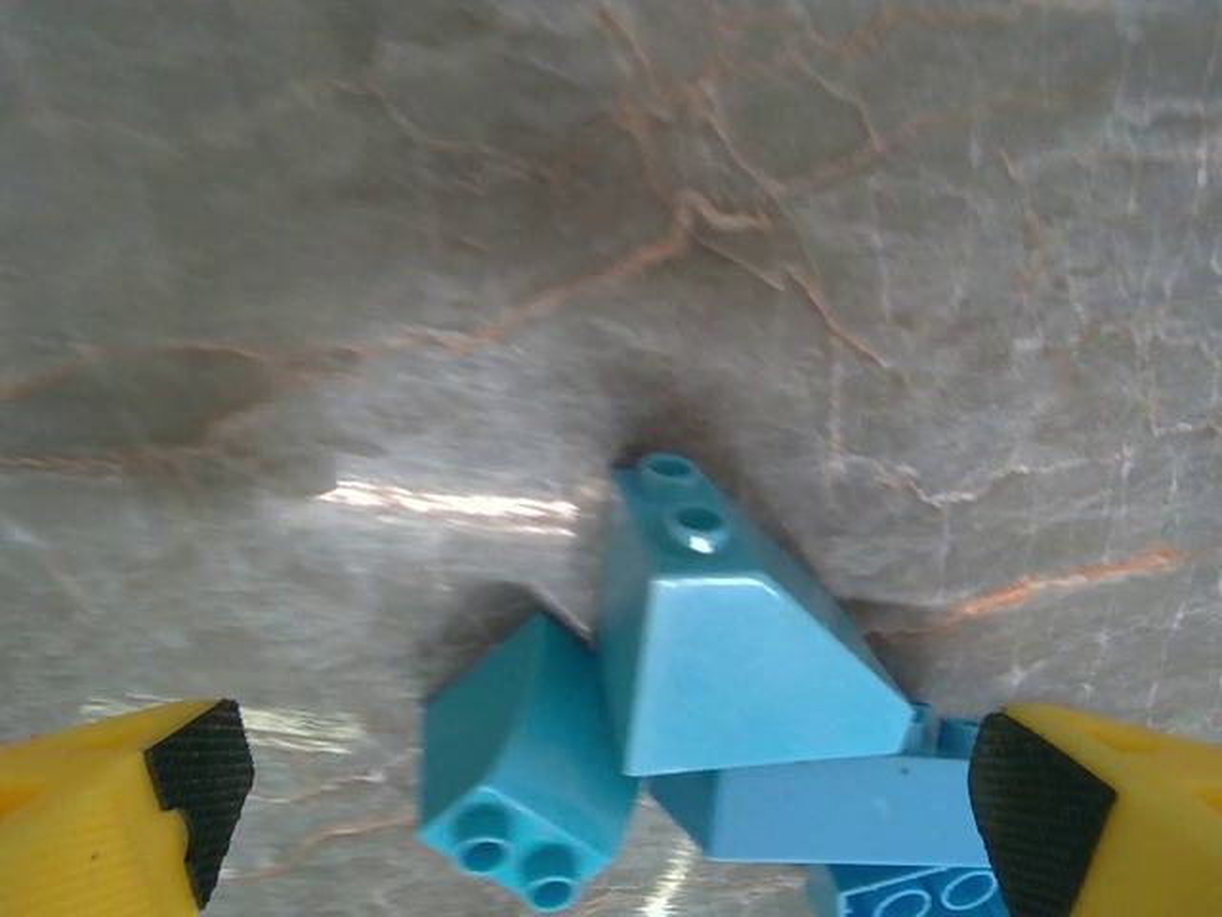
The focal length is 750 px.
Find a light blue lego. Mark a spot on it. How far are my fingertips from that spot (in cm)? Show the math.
Where the fingertips would meet: at (611, 738), depth ~ 9.4 cm
Light blue lego: at (527, 797), depth ~ 12.0 cm
Forward = object depth - fingertip depth = 12.0 - 9.4 = 2.6 cm
Right of the fingertips ~ -1.3 cm
Down from the fingertips ~ 1.9 cm
Straight-line distance = sqrt(forward**2 + right**2 + down**2) = sqrt(2.6**2 + (-1.3)**2 + 1.9**2) = 3.5 cm
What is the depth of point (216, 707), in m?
0.087
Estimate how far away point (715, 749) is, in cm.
11.7
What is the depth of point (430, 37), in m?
0.096
